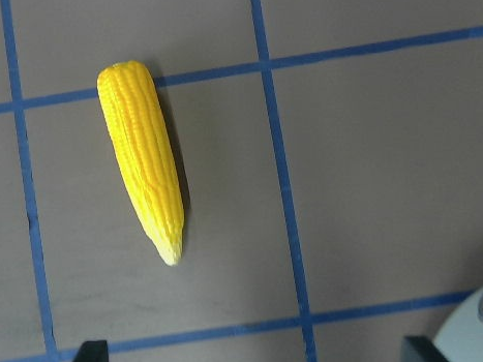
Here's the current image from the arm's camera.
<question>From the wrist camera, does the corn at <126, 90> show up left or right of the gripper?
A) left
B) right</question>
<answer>A</answer>
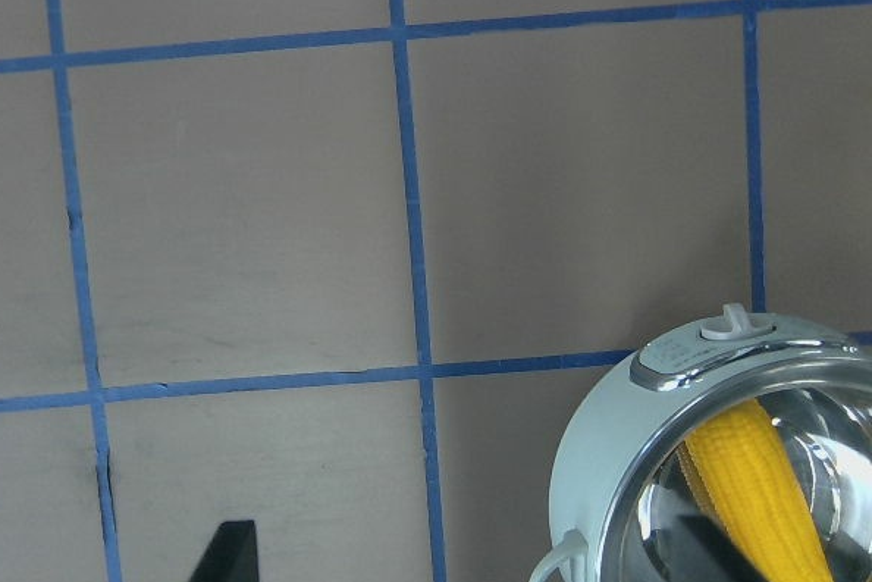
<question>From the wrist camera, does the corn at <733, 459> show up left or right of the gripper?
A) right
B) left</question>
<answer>A</answer>
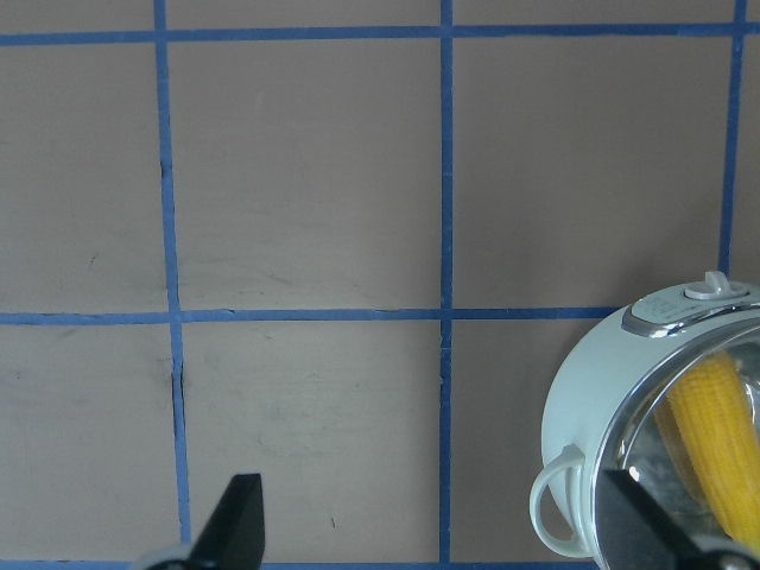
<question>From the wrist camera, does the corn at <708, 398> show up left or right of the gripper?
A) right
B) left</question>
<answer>A</answer>
